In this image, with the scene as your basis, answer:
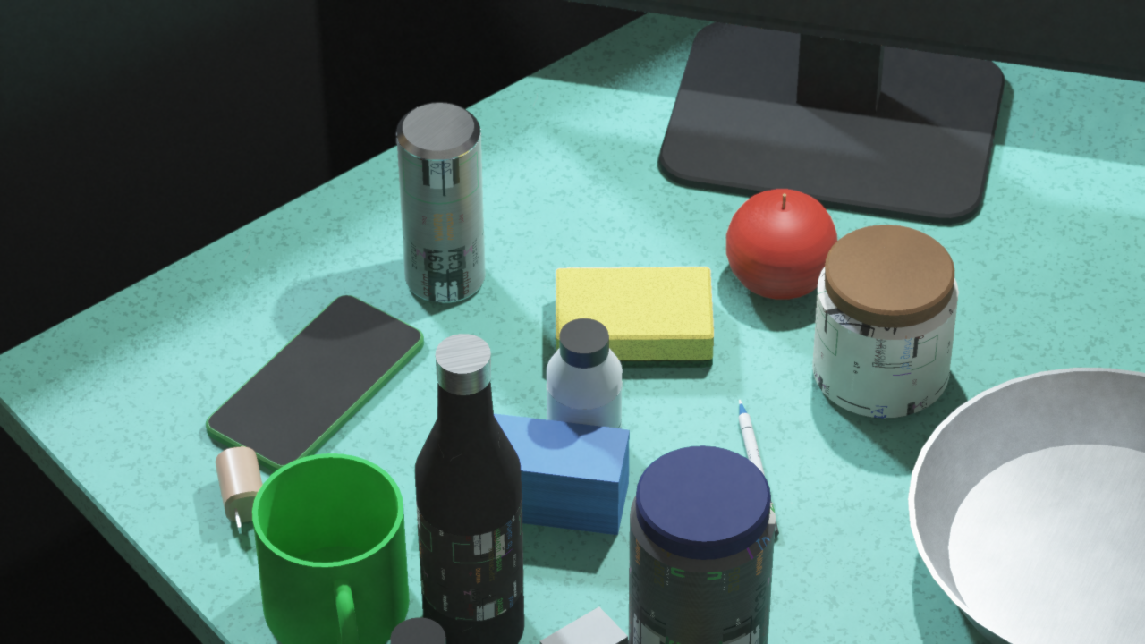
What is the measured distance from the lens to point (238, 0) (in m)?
2.220

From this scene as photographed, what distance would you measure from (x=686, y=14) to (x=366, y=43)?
27.5 centimetres

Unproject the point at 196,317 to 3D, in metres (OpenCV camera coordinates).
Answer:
(-0.244, -0.003, 2.093)

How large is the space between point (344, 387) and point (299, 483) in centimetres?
14.7

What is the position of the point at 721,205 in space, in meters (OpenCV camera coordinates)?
(0.100, -0.078, 2.165)

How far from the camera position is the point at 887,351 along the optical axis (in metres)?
1.977

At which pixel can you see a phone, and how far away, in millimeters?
(316, 382), 2040 millimeters

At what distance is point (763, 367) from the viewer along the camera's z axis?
2059mm

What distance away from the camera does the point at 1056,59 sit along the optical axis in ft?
6.995

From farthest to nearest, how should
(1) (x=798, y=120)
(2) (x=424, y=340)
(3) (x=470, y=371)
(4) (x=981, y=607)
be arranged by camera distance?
(1) (x=798, y=120) > (2) (x=424, y=340) > (4) (x=981, y=607) > (3) (x=470, y=371)

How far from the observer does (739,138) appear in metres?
2.197

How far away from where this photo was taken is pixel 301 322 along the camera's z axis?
208.9cm

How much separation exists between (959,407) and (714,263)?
0.752 ft

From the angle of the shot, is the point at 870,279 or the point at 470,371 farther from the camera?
the point at 870,279

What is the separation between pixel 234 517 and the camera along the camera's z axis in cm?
196.0

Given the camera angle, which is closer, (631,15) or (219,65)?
(219,65)

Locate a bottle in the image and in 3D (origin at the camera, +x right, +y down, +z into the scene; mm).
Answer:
(584, 377), at (7, 33, 1941)

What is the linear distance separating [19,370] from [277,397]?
17.1 centimetres

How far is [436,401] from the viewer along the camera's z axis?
2039mm
